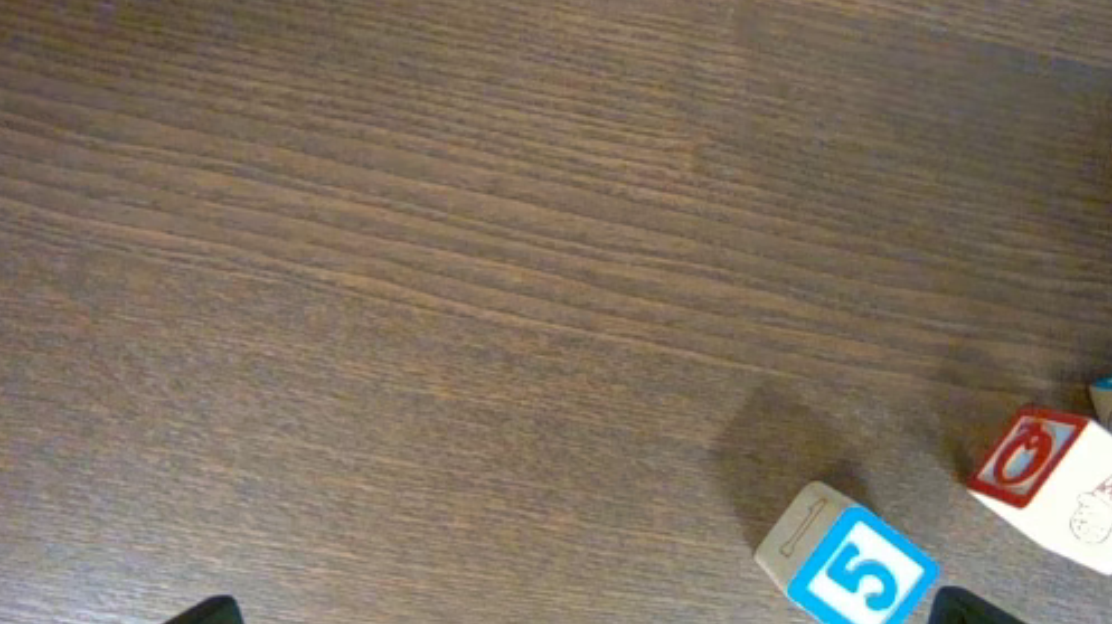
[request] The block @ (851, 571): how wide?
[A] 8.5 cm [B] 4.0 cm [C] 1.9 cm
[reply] B
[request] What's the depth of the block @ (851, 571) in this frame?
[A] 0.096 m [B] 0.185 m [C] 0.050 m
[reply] B
